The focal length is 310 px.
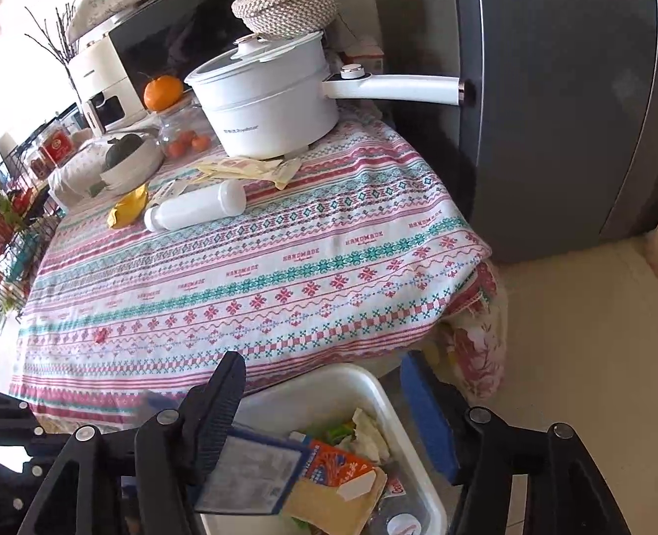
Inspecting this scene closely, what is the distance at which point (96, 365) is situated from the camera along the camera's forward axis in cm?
28.9

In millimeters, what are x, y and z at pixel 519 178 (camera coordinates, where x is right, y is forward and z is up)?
(308, 411, 147)

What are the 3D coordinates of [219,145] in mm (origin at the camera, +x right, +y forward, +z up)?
(-225, 566, 253)

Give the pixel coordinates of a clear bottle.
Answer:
(400, 527)

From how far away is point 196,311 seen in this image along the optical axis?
31.4cm

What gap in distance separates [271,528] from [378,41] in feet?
3.673

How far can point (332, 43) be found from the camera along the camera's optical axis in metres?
0.554

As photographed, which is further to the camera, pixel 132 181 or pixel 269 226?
pixel 132 181

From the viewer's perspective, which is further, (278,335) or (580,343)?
(580,343)

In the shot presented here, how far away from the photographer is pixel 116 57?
492 mm

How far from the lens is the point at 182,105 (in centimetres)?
48.5

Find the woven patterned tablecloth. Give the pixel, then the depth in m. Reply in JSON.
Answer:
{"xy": [272, 271], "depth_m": 0.323}

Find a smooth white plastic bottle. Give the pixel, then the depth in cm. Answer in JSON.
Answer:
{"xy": [196, 209], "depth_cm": 38.3}

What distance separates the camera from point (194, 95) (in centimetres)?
50.0

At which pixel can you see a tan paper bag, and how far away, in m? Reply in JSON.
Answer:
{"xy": [332, 507], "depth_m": 0.282}

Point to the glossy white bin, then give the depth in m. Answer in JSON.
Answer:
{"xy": [421, 489], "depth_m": 0.208}

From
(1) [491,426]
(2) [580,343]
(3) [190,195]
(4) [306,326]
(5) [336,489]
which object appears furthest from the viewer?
(2) [580,343]

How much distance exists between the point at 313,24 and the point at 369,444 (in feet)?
2.024

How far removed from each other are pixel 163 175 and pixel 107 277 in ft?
0.865

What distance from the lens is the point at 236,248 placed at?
0.360 meters

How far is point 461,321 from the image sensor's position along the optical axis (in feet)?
1.029

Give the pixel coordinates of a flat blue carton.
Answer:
(251, 477)

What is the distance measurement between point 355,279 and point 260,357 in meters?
0.114
